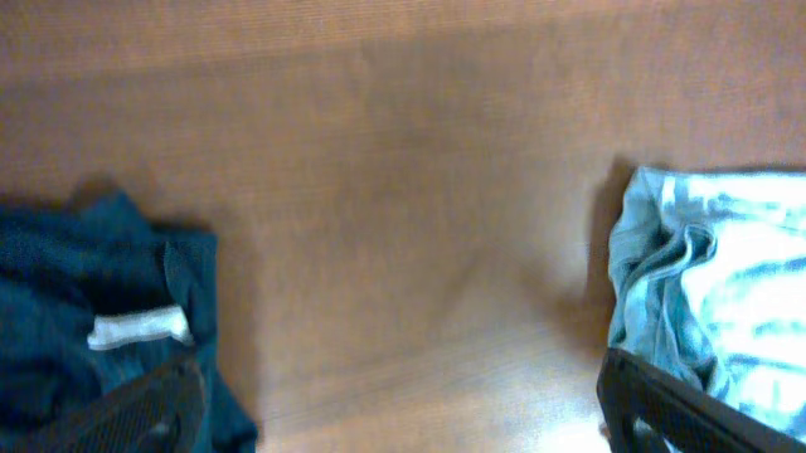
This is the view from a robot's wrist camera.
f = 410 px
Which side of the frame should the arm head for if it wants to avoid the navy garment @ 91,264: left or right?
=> right
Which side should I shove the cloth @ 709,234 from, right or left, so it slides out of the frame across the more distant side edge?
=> right
